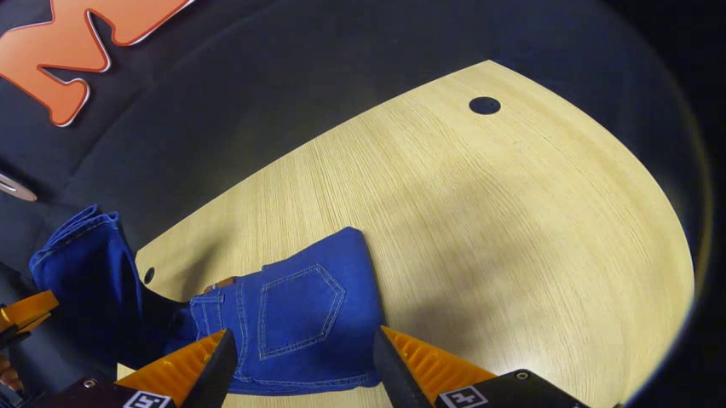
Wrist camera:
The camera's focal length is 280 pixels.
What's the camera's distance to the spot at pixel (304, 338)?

23.7cm

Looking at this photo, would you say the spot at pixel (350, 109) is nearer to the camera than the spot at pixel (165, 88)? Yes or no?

no

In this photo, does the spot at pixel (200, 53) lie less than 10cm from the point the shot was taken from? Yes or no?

no

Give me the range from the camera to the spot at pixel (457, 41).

42.2cm

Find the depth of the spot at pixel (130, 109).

29.8cm

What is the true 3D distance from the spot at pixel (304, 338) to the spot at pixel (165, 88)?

44.4cm

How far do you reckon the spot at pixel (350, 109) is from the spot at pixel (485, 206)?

32.9cm

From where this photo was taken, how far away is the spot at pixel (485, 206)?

30.9cm

